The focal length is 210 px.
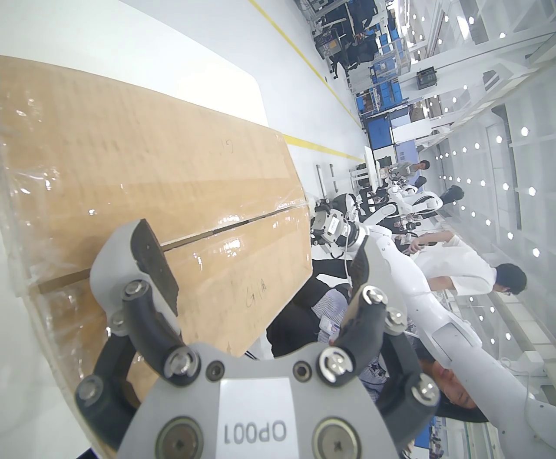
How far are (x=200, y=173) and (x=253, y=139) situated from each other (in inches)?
4.19

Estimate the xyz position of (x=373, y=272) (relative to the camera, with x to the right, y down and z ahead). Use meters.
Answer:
(0.047, 0.020, 0.089)

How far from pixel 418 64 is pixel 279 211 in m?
8.96

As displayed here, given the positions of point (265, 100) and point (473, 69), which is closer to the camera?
point (265, 100)

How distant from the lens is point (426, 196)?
2638 millimetres

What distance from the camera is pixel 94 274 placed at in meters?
0.08

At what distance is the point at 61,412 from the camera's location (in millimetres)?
194

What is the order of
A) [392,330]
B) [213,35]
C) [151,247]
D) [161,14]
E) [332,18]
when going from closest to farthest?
1. [392,330]
2. [151,247]
3. [161,14]
4. [213,35]
5. [332,18]

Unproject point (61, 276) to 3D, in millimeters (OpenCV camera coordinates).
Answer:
(-91, 22, 88)

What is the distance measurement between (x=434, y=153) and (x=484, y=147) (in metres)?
1.28

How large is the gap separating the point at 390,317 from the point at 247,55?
2.39m

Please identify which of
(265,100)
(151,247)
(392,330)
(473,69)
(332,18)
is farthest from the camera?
(473,69)

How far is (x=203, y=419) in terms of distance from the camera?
0.05 meters

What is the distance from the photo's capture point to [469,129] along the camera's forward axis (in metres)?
5.52

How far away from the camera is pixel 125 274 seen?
0.257 ft

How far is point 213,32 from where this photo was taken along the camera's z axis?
1480mm

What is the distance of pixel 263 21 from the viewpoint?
2222 mm

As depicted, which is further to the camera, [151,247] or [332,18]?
[332,18]

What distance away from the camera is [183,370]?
2.11 inches

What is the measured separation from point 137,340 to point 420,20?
8.84 meters

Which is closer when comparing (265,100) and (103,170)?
(103,170)

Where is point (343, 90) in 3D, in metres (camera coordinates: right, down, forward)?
(2.097, -3.597, 5.359)

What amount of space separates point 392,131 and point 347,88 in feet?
6.88
